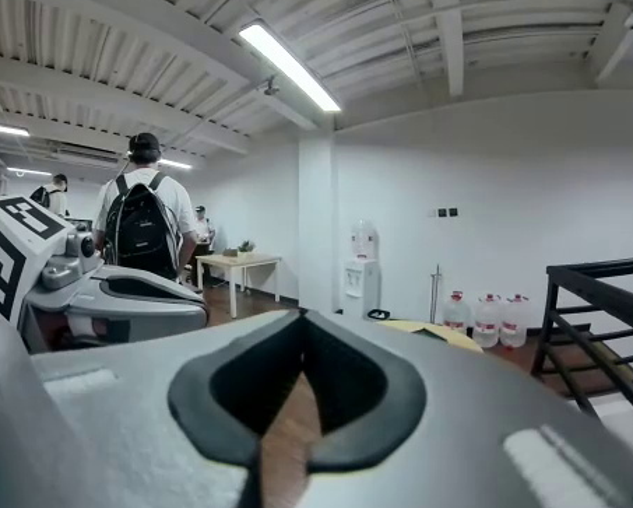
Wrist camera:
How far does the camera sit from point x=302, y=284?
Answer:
275.3 centimeters
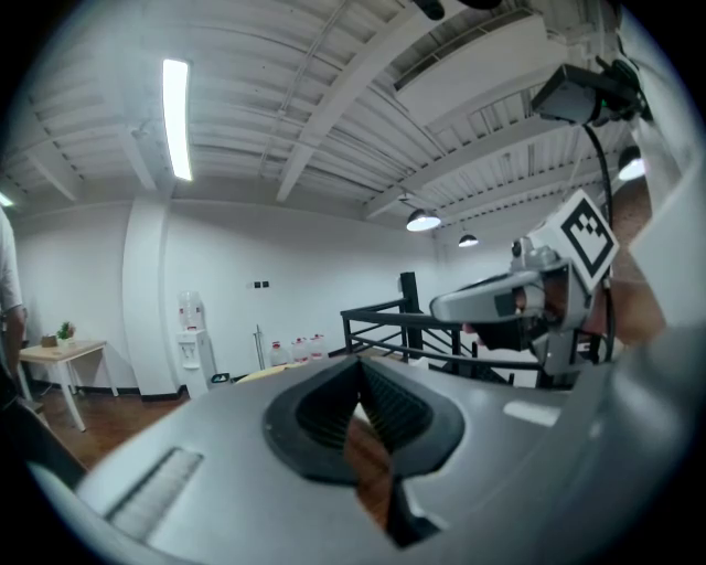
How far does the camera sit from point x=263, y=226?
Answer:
207.8 centimeters
